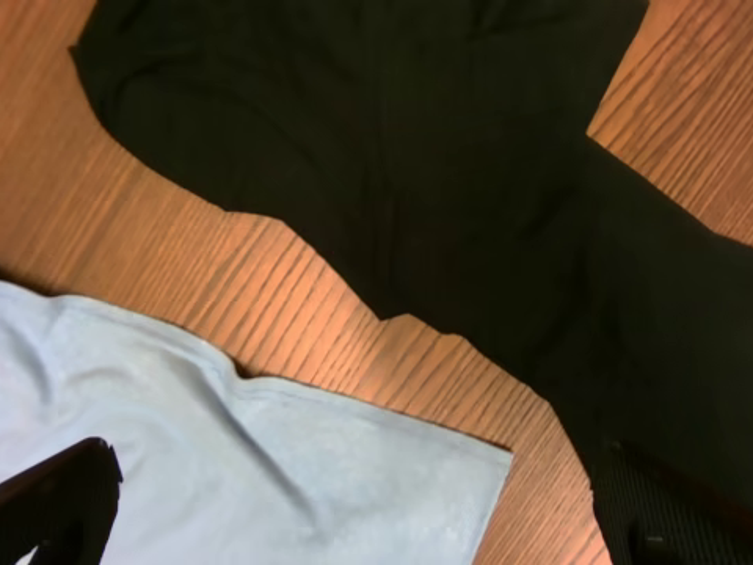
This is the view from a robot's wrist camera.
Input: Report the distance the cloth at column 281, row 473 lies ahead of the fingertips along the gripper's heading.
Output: 178mm
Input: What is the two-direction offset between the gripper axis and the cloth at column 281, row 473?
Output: Left by 49mm, down by 181mm
